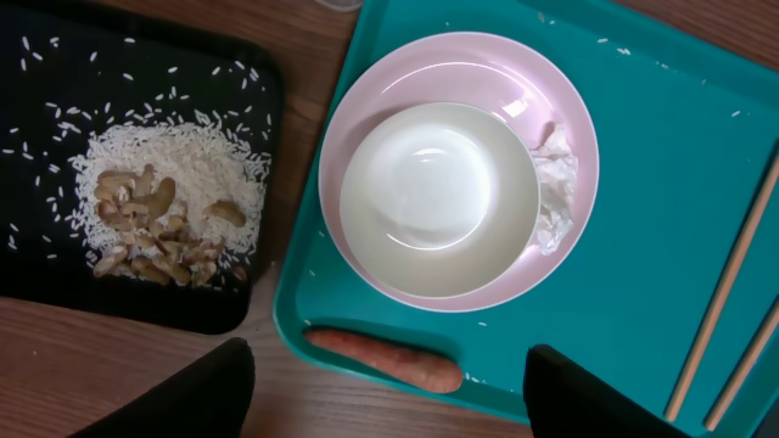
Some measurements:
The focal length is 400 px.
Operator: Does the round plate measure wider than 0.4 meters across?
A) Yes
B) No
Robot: B
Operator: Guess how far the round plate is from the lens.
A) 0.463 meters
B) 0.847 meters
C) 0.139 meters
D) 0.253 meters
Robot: D
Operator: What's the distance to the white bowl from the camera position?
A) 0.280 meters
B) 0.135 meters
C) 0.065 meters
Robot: A
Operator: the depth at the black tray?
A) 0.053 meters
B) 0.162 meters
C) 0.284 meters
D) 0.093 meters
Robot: C
